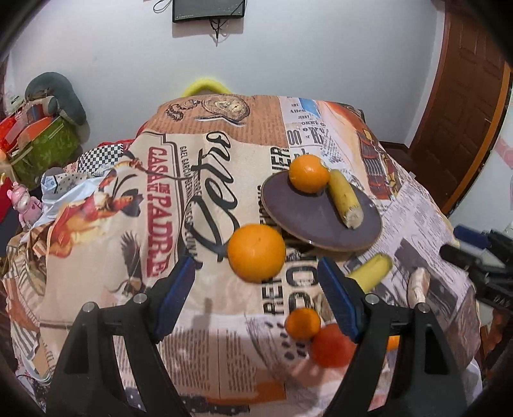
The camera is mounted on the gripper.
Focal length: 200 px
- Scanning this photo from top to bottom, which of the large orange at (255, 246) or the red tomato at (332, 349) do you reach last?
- the red tomato
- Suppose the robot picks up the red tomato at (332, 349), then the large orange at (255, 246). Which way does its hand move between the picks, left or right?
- left
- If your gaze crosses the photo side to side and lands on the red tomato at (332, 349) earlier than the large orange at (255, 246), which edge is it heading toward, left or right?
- left
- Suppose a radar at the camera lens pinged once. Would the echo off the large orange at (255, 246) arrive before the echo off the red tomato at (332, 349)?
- no
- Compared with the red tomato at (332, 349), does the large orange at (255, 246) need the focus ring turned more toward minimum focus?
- no
